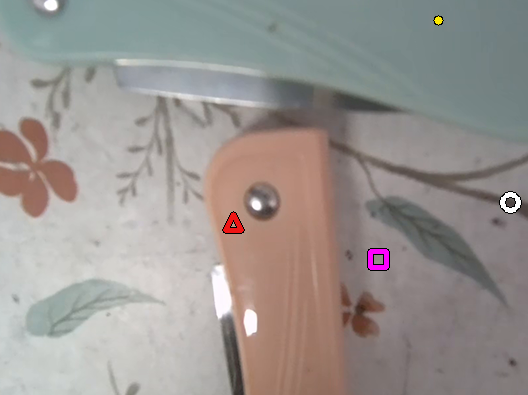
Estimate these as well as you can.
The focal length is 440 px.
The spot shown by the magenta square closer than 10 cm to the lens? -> yep
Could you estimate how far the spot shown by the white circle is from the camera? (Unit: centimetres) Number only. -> 7.6
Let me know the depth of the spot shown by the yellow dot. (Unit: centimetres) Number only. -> 6.8
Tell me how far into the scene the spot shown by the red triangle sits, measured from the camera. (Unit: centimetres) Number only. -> 7.9
